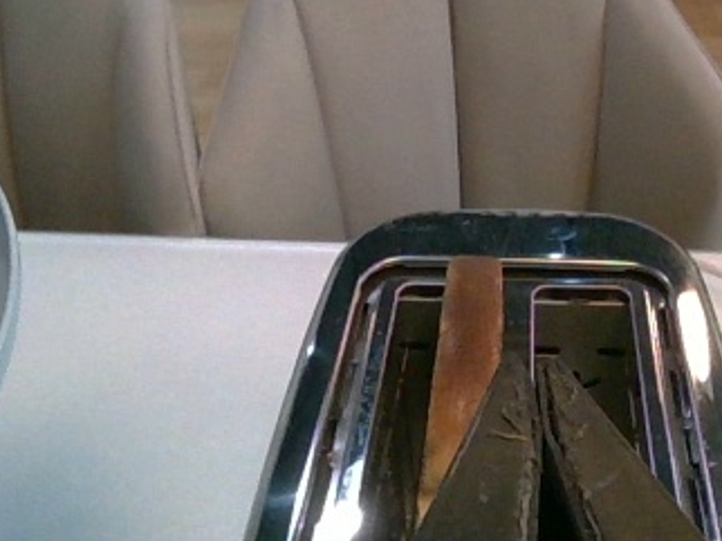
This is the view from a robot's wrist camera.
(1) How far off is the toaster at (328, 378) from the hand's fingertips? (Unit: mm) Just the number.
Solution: 227
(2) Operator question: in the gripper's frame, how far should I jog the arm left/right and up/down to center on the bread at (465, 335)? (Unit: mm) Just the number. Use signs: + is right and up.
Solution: [-6, -105]
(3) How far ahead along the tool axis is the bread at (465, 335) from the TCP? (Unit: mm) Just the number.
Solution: 137
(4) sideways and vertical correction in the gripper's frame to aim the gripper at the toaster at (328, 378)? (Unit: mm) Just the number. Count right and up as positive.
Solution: [-54, -147]
